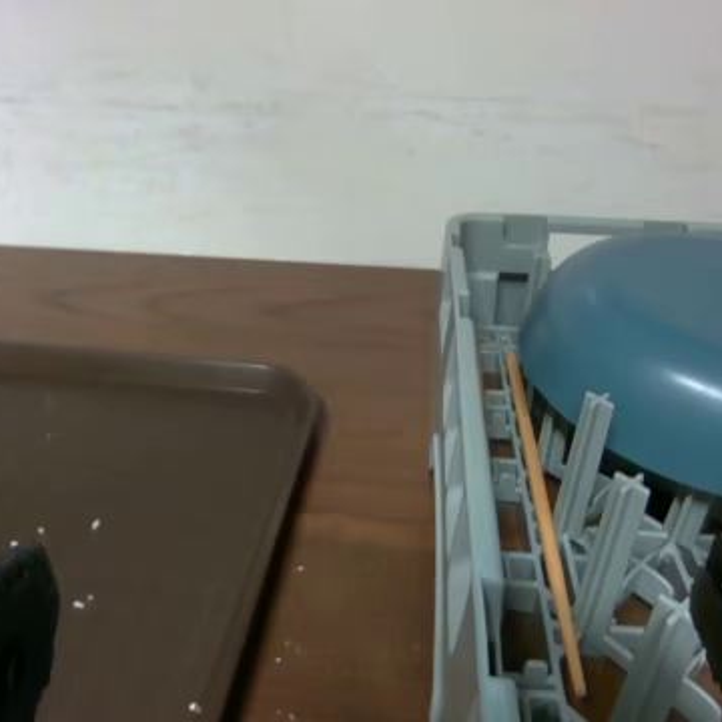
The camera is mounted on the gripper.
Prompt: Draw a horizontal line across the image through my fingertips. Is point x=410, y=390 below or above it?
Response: above

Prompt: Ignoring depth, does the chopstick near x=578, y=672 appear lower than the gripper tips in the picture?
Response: yes

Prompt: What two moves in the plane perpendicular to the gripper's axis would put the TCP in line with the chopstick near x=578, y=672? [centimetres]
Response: right 7.9 cm and down 13.7 cm

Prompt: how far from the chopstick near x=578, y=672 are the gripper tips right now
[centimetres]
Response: roughly 18.7 cm

